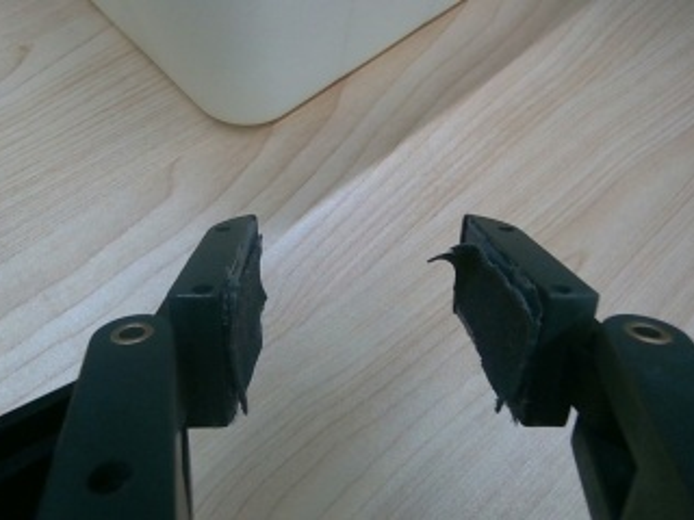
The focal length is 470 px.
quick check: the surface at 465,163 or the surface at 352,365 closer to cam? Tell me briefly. Going with the surface at 352,365.
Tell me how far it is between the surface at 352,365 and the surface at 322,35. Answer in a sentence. That's roughly 12.0 cm.
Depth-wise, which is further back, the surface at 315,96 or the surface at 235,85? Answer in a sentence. That would be the surface at 315,96.
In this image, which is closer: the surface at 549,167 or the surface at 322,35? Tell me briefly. Going with the surface at 322,35.
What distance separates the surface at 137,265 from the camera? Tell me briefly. 16.7 cm from the camera.
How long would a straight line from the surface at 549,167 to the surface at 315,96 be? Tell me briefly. Straight line: 10.5 cm.
